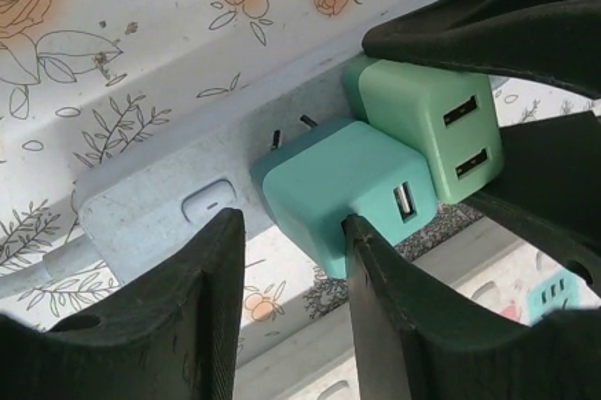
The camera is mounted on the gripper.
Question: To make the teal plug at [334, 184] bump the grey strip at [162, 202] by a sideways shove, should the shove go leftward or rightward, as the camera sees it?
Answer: leftward

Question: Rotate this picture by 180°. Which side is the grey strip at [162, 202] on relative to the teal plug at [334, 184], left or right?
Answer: right

